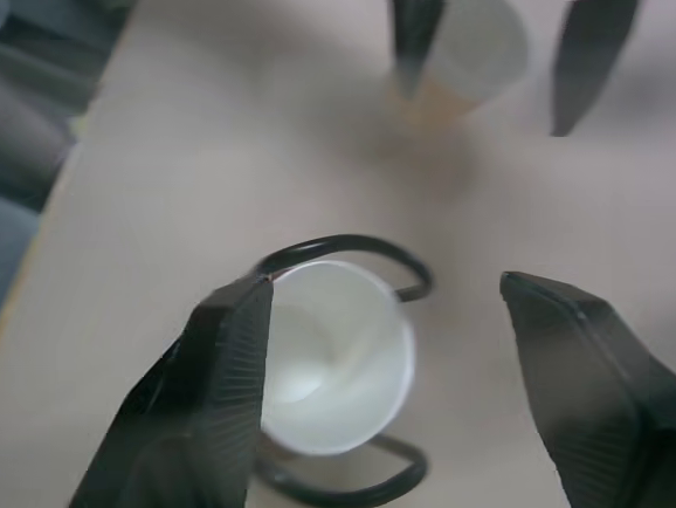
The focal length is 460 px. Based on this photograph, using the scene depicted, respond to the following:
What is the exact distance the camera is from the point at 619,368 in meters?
0.064

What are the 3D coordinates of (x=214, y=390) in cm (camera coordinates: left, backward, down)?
(1.8, -6.6, 1.9)

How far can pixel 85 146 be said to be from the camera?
26.5cm

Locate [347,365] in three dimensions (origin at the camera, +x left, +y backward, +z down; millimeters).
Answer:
(-5, -245, 59)

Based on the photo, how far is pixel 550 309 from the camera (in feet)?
0.262

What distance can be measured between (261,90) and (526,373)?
0.262 m

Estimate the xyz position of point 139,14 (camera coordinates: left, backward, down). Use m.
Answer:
(0.124, -0.284, -0.149)

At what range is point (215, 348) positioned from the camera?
0.070 m

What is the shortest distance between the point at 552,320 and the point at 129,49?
11.55 inches

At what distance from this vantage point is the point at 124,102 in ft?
0.900

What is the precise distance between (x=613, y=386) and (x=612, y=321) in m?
0.013

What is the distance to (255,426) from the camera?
0.281ft

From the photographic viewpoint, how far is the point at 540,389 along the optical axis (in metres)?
0.083

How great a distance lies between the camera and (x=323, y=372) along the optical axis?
250 millimetres

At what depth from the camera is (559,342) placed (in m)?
0.076
